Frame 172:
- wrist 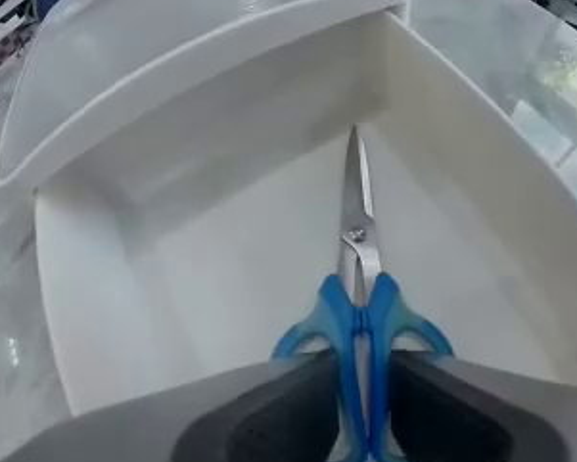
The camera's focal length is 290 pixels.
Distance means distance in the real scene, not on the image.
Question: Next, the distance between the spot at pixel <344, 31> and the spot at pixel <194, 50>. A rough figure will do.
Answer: 7 centimeters

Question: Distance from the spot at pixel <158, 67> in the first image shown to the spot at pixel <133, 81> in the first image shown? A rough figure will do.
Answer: 1 centimeter

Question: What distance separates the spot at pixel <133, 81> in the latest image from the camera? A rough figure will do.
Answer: 9 centimeters

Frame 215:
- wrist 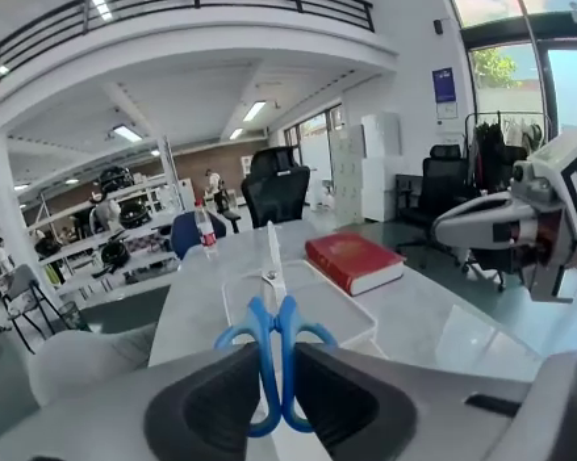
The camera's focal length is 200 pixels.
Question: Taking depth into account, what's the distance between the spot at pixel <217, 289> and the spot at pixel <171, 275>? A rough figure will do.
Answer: 238 centimeters

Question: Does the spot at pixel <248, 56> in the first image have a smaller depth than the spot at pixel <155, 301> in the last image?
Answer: yes

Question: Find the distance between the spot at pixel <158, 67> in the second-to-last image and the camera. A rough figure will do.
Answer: 9 centimeters

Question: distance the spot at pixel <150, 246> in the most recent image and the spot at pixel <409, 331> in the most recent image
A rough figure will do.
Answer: 285 centimeters

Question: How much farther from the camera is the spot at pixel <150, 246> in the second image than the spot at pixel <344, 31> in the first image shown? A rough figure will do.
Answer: 218 centimeters

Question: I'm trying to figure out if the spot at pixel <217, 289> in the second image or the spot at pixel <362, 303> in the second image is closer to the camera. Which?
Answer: the spot at pixel <362, 303> in the second image

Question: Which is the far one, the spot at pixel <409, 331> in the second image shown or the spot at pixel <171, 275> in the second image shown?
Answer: the spot at pixel <171, 275> in the second image shown

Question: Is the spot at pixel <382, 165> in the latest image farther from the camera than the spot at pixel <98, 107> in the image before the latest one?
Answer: yes

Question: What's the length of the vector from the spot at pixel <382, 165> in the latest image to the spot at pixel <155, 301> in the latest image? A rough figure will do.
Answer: 347 centimeters

